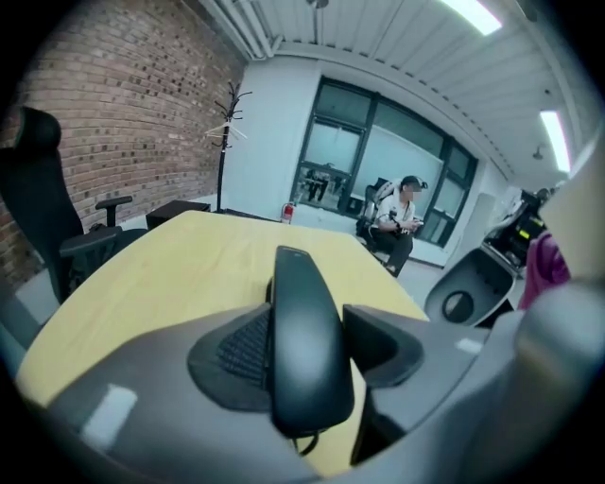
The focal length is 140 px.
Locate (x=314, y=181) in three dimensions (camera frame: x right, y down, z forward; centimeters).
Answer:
(18.2, -96.3, 236.1)

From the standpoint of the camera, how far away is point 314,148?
214.4 cm

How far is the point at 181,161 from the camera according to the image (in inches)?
46.41

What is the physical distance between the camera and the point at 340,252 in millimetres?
378

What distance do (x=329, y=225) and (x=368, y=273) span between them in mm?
2051

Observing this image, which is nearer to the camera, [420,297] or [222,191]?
[420,297]

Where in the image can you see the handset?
[303,350]

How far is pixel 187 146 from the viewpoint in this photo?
1.167 meters

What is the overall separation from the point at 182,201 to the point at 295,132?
1713 mm

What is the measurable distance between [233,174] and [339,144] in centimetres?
182.5

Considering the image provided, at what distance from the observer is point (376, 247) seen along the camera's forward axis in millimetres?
1544

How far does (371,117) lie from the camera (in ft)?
5.976

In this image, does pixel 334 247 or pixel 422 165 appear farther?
pixel 422 165

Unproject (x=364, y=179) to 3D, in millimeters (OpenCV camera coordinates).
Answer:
(1047, -993, 2248)

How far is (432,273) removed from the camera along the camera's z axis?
215.8 centimetres

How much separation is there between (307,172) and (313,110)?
3.453 ft

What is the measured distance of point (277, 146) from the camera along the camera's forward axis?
6.164 feet
